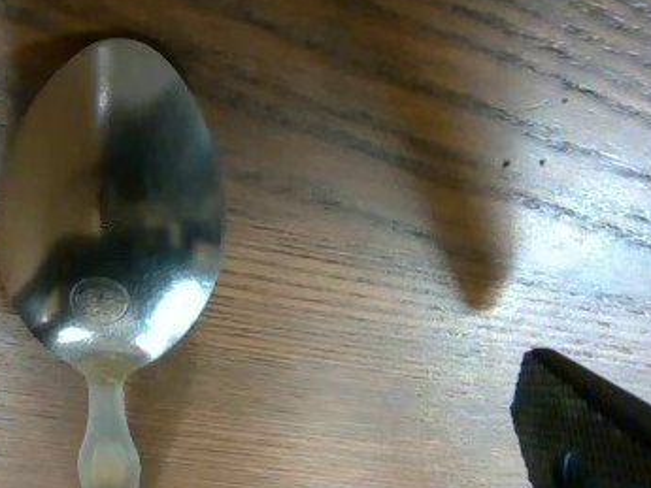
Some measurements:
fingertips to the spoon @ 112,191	42 millimetres
